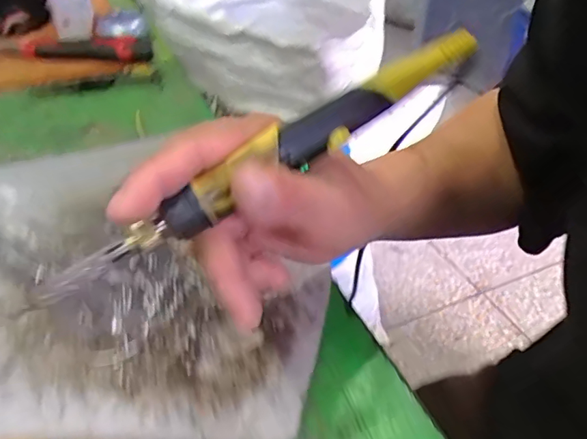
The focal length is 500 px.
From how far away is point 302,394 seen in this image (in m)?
0.248

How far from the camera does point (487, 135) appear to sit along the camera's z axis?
0.983 ft

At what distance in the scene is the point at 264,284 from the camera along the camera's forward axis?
222 mm

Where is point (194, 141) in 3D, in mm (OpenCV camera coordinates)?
(-36, -29, 185)

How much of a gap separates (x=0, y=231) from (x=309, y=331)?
0.211 m

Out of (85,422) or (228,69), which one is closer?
(85,422)

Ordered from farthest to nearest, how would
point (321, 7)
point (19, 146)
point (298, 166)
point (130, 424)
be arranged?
point (321, 7), point (19, 146), point (130, 424), point (298, 166)

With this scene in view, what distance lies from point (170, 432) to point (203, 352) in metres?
0.043

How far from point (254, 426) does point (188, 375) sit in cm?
4.3

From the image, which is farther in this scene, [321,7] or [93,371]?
[321,7]

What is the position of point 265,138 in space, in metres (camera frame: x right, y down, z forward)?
(-0.011, -0.031, 0.191)

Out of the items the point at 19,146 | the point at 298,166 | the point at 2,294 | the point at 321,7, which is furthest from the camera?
the point at 321,7

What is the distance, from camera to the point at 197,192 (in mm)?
185

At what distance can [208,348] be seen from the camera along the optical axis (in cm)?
26.2

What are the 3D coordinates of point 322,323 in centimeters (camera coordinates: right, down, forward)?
(1.6, 5.8, 28.1)

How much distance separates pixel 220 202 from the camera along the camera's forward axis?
18.6cm

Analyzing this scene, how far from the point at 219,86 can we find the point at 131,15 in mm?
142

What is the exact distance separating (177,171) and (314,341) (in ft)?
0.445

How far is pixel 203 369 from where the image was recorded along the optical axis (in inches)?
9.97

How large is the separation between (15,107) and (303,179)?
405 mm

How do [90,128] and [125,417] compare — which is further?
[90,128]

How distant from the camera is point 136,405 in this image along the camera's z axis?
0.775 ft

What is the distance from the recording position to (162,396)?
0.786 ft
